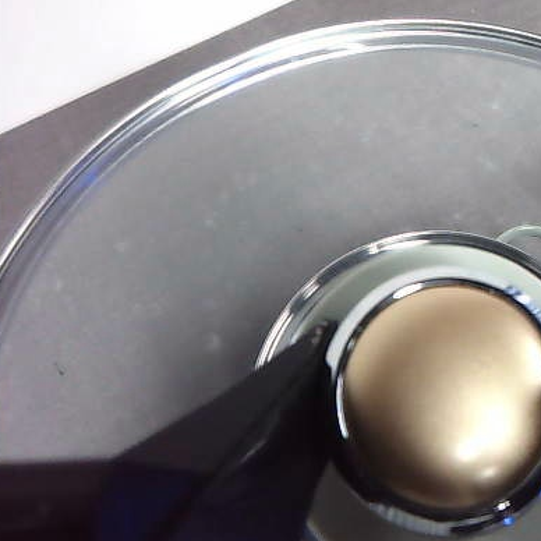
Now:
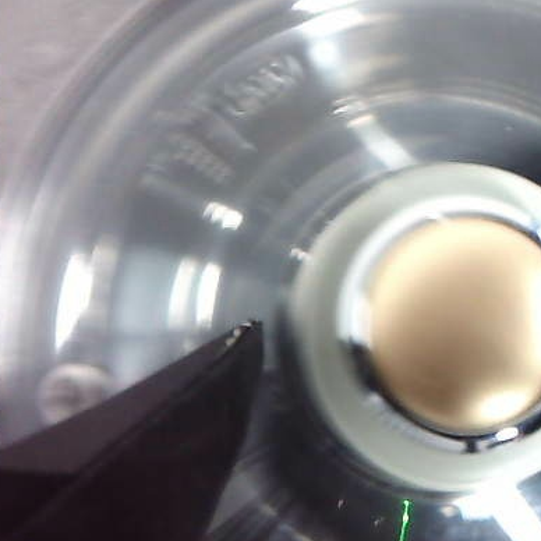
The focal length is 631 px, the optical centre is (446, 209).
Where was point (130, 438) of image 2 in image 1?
on the gripper
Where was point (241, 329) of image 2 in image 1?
on the gripper
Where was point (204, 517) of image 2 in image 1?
on the gripper
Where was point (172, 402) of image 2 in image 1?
on the gripper
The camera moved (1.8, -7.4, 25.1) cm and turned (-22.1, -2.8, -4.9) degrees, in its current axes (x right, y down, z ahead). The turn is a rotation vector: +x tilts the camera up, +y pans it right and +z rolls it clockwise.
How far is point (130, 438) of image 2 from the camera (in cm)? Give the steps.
Match in image 1: it moves with the camera, so can't triangulate
Depth ≈ 8.6 cm
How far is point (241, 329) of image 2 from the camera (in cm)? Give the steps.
Match in image 1: it moves with the camera, so can't triangulate
Depth ≈ 12.4 cm
